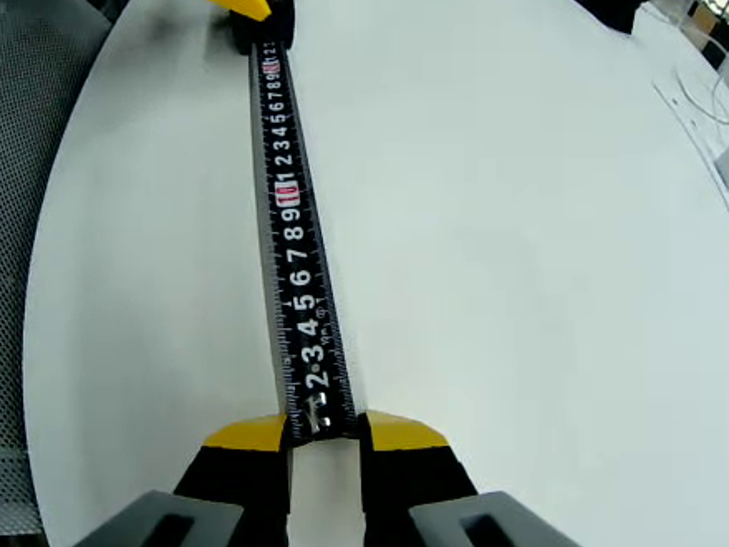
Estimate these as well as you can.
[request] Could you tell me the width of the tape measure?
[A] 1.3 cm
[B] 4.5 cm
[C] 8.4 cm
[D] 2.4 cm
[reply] D
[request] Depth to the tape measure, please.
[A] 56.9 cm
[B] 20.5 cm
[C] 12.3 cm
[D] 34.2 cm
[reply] C
